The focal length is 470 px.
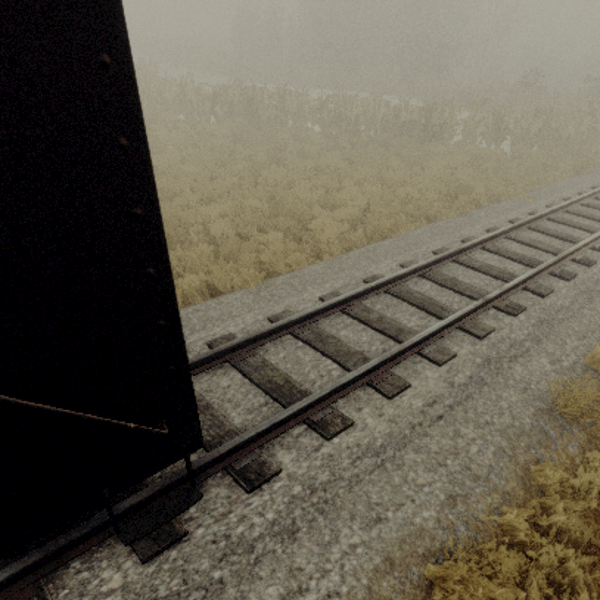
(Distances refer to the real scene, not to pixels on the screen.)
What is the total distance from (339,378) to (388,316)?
1812 millimetres

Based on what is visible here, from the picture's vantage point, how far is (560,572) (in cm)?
414

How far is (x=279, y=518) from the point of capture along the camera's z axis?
4321 millimetres

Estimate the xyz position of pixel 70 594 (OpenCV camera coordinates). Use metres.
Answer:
(-1.78, 2.32, 3.75)

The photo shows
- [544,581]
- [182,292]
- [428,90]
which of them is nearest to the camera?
[544,581]

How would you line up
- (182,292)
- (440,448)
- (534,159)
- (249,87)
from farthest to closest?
(249,87), (534,159), (182,292), (440,448)

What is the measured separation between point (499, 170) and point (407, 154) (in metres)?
3.96

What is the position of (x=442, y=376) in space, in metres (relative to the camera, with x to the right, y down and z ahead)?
(1.92, 1.03, 6.05)

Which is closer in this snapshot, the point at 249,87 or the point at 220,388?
the point at 220,388

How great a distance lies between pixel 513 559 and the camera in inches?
156

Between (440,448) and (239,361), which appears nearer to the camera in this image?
(440,448)

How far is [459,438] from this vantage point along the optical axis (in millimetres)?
5226

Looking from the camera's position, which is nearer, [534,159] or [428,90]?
[534,159]

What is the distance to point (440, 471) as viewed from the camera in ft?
15.8

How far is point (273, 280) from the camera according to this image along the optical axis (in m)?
8.89

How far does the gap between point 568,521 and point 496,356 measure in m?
2.61

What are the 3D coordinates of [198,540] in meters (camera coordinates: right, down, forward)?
(-0.88, 2.12, 4.09)

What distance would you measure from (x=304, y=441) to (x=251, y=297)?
370 cm

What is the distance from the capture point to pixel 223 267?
9789 millimetres

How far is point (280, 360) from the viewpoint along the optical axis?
6439 mm

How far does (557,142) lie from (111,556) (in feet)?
75.7
